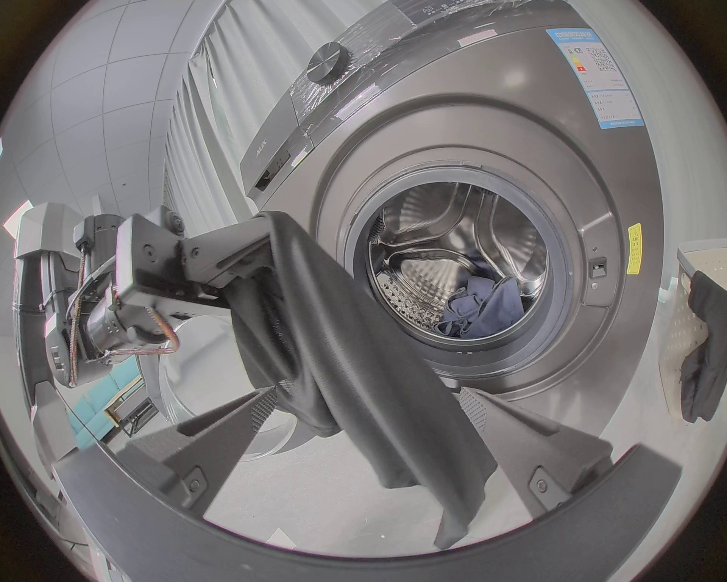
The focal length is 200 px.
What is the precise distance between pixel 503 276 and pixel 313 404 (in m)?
0.52

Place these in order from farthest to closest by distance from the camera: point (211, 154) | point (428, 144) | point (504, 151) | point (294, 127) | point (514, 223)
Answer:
point (211, 154) > point (514, 223) > point (294, 127) > point (428, 144) > point (504, 151)

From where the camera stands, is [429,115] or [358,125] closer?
[429,115]

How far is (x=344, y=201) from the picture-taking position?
26.8cm

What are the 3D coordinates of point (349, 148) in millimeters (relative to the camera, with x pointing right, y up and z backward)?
(-19, 180, -217)

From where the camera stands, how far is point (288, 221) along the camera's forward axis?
11.3 centimetres

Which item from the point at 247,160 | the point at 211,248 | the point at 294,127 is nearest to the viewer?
the point at 211,248

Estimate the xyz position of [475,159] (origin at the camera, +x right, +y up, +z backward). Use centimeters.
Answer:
(11.2, 13.2, -15.9)

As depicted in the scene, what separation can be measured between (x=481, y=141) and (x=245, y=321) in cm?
26.8

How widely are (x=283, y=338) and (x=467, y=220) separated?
470 millimetres

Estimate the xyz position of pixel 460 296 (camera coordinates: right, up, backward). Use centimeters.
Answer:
(21.8, -1.4, -42.0)

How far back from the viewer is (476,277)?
45.8 centimetres

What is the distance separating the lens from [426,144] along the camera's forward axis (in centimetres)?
17.6

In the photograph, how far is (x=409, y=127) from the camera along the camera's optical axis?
0.566ft

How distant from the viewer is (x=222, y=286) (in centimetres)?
12.3

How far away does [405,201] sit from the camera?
509 mm

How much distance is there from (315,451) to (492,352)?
2.127ft

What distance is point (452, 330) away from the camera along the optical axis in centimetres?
40.3

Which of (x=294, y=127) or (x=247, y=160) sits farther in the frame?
(x=247, y=160)

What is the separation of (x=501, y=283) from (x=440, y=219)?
0.22 meters

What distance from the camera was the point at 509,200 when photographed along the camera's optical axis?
0.514ft

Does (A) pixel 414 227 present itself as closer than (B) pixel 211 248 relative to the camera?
No

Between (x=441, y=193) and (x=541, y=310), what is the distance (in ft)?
1.16
